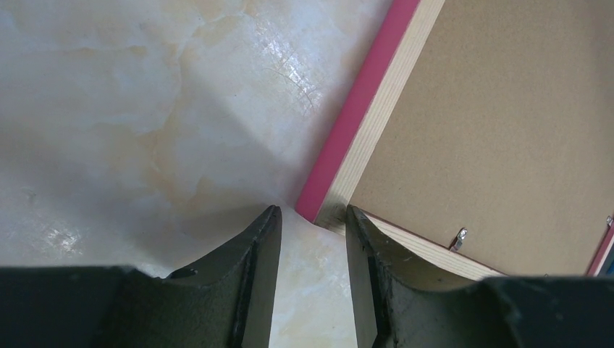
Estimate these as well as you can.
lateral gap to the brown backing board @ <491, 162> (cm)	12.6 to the right
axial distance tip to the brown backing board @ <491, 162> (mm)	66
